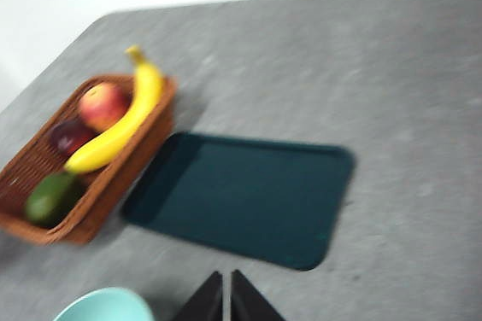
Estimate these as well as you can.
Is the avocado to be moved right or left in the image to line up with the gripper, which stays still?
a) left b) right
b

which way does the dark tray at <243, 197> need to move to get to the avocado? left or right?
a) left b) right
a

